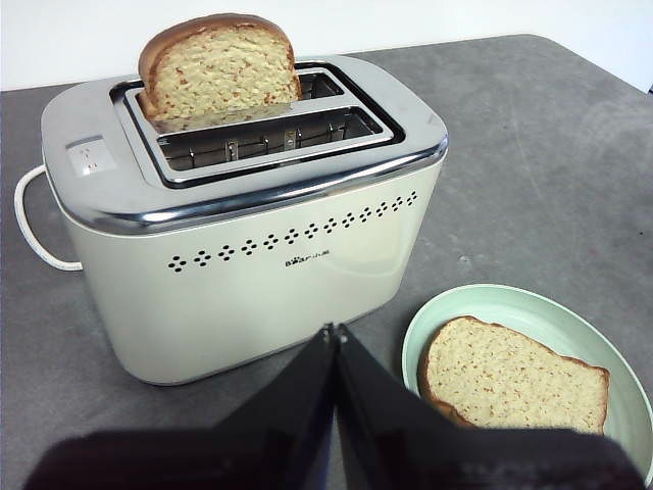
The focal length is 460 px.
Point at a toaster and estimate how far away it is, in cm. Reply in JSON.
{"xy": [228, 237], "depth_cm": 26.0}
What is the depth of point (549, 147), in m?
0.68
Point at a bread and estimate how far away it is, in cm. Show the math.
Position in the image: (488, 377)
Endpoints: (420, 367), (607, 382)
Size in the image = √((607 - 420)² + (382 - 367)²) = 188 px
Actual size ≈ 15.3 cm
Depth = focal length · actual size / size in the image = 460 · 15.3 / 188 = 37.4 cm
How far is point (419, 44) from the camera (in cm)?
89.3
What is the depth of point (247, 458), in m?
0.05
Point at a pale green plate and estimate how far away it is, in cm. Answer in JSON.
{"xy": [529, 313], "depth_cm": 43.7}
